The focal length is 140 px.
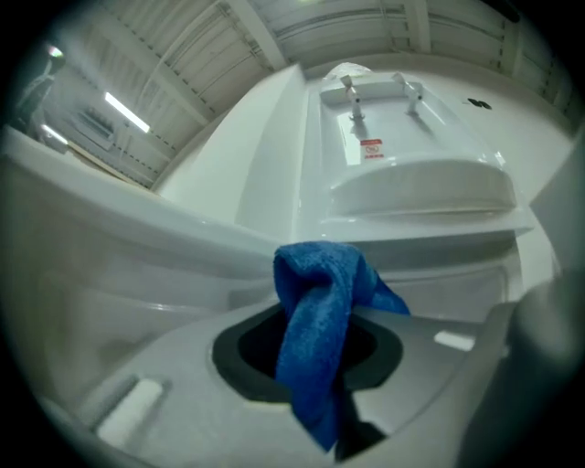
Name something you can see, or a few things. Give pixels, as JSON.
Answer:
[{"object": "cloth", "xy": [320, 311]}]

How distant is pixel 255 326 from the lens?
67 millimetres

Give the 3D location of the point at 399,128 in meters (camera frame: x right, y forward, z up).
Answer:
(0.169, 0.160, 0.170)

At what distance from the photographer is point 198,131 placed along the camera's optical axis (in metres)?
1.98

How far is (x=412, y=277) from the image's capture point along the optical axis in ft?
0.36

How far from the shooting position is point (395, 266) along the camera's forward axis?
12.6 cm

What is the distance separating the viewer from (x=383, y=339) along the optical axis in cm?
5.0

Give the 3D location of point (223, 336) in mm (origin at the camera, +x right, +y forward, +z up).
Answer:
(-38, 57, -55)

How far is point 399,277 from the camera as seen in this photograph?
11.7cm

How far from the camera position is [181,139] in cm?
203.8

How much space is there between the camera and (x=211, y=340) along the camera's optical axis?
0.05m
